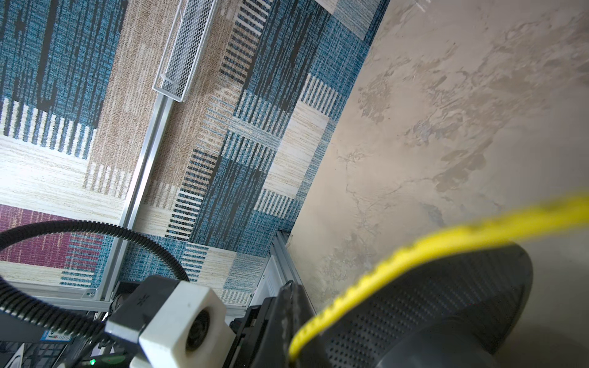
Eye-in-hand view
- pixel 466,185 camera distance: 240 millimetres
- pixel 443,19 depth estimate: 339 millimetres
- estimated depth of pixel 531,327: 169 millimetres
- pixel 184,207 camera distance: 562 millimetres
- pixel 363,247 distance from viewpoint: 347 millimetres
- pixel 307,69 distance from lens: 553 millimetres
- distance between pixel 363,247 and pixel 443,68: 285 millimetres
